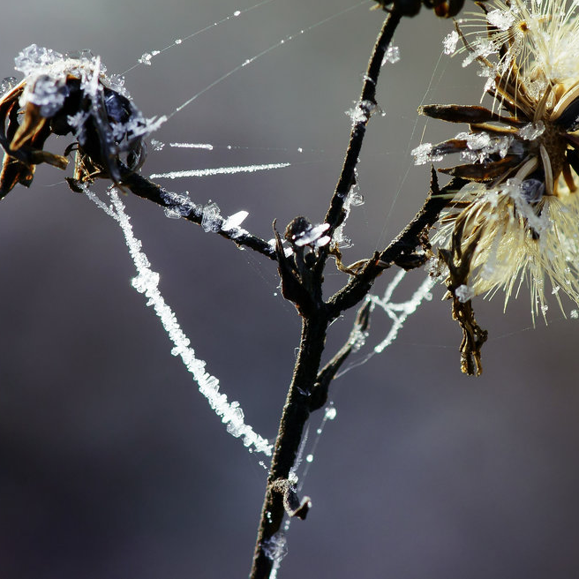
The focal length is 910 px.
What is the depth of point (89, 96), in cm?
5.2
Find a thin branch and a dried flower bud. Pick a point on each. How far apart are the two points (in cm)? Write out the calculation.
Thin branch: at (359, 124), depth ≈ 5.1 cm
Dried flower bud: at (65, 115), depth ≈ 5.3 cm
Offset in the image plane ≈ 1.7 cm
Depth offset = 5.3 - 5.1 = 0.2 cm
Distance = √(offset in the image plane² + depth offset²) = √(1.7² + 0.2²) = 1.7 cm
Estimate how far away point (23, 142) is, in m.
0.053
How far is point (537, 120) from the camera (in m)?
0.059
